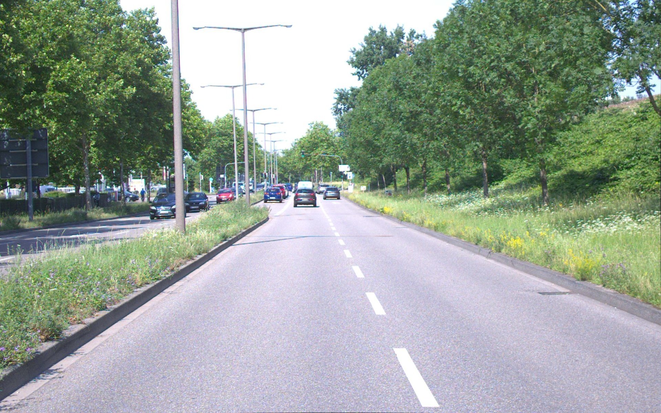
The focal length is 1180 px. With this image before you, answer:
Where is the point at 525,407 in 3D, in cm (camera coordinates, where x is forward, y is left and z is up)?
(818, -137, -141)

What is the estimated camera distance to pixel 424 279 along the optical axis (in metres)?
19.5

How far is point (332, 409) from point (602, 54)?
18.3 m

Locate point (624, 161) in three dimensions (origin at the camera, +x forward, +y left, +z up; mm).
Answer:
(44562, -11184, 1528)

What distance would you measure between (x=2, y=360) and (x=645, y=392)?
4.79 metres

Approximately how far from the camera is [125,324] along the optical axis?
42.6 ft

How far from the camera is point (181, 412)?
808cm

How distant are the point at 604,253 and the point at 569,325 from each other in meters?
5.49

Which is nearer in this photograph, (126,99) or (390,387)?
(390,387)

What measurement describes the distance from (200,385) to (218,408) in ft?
3.24

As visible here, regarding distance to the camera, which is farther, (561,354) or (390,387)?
(561,354)

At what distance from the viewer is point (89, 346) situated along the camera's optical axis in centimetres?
1126

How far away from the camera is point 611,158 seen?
166 feet

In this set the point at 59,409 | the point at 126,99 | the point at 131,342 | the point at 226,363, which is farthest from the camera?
the point at 126,99

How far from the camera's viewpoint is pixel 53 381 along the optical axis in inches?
363

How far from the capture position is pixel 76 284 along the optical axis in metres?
13.0

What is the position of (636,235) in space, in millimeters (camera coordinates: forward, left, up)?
(21401, -5595, -601)

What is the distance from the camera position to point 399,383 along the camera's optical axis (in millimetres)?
9246

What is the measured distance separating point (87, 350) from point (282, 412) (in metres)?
3.48

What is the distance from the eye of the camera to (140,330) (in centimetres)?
1251

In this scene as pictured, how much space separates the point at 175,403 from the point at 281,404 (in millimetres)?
740

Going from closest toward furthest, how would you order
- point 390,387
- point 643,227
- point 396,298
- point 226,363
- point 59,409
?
point 59,409 → point 390,387 → point 226,363 → point 396,298 → point 643,227

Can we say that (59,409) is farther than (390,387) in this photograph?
No
